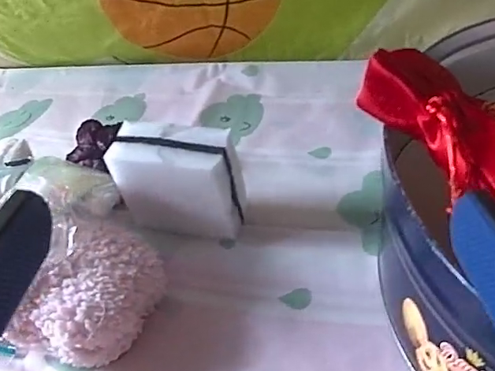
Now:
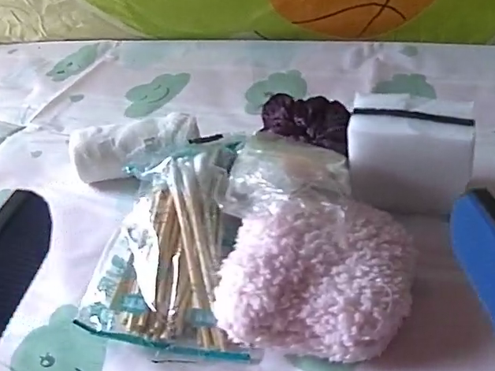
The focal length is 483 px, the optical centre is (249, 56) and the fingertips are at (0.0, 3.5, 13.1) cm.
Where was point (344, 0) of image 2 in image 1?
[182, 24]
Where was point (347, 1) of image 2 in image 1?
[186, 24]
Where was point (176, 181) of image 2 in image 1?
out of view
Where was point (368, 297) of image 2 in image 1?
[83, 309]
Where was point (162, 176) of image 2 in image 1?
out of view
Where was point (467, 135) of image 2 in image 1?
[209, 164]
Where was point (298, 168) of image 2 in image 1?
[54, 191]
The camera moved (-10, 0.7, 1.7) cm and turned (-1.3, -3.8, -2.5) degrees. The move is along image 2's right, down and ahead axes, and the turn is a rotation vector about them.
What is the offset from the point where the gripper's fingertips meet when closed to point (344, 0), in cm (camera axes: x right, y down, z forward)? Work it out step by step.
Match in image 1: (182, 24)
Lens distortion: small
With the camera's turn undone = (182, 24) rotated by (1.3, 3.8, 2.5) degrees = (216, 11)
Parallax in x = 216 - 344 = -128 px
Pixels from centre = 216 - 249 = -33 px
Depth = (focal length · move right - pixels from centre · move ahead) / parallax = (483 · (-10) - (-33) · 1.7) / (-128) = (-4830 - (-56.1)) / (-128) = -4773.9 / (-128) = 37.3 cm
Right of the camera ≈ 7.5 cm
Down from the camera ≈ -4.4 cm
From the fingertips = (right, down, depth) - fingertips = (7.5, -4.4, 37.3) - (0.0, 3.5, 13.1) = (7.5, -7.9, 24.2) cm
Would the fingertips close on that exact spot? no
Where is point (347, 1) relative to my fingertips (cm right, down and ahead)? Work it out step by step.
Match in image 1: (186, 24)
Lens distortion: small
With the camera's turn undone = (186, 24) rotated by (1.3, 3.8, 2.5) degrees = (220, 11)
Parallax in x = 220 - 347 = -127 px
Pixels from centre = 220 - 249 = -29 px
Depth = (focal length · move right - pixels from centre · move ahead) / parallax = (483 · (-10) - (-29) · 1.7) / (-127) = (-4830 - (-49.3)) / (-127) = -4780.7 / (-127) = 37.6 cm
Right of the camera ≈ 7.8 cm
Down from the camera ≈ -4.4 cm
From the fingertips = (right, down, depth) - fingertips = (7.8, -4.4, 37.6) - (0.0, 3.5, 13.1) = (7.8, -7.9, 24.5) cm
Would the fingertips close on that exact spot? no
